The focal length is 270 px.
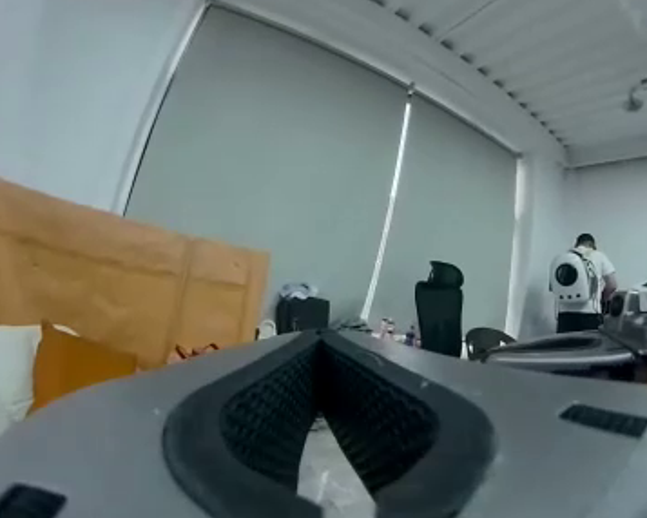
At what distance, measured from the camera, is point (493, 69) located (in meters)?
1.86

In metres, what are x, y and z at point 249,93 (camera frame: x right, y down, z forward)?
(-0.469, -1.026, 1.467)

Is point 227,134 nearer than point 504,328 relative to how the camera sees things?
Yes

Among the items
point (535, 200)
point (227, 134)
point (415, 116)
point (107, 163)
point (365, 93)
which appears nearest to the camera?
point (107, 163)

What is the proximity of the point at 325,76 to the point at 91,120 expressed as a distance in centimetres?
150.4

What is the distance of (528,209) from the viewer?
2.63 metres

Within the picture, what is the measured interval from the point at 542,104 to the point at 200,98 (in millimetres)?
3194

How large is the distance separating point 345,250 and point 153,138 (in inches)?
55.53

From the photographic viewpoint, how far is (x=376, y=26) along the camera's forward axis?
4.783 feet

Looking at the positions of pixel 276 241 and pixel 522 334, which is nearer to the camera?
pixel 276 241

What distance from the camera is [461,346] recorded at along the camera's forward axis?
1.79 m

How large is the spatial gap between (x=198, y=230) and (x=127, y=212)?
1.359ft

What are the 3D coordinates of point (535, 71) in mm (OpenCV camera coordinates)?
(1919, -1543, 1701)

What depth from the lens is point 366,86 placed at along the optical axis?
5.888 feet

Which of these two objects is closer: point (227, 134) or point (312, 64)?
point (227, 134)

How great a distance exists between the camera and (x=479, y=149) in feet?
7.81

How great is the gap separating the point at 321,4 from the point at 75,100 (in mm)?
1621

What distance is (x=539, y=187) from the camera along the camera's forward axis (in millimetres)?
2610

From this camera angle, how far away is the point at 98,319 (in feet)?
3.63

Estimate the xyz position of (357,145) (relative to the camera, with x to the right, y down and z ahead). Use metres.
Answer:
(0.253, -0.802, 1.829)

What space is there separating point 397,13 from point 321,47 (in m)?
0.68

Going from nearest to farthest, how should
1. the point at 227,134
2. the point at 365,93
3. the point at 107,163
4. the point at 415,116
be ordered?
the point at 107,163 → the point at 227,134 → the point at 365,93 → the point at 415,116

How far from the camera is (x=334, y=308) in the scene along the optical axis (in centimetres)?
191.9
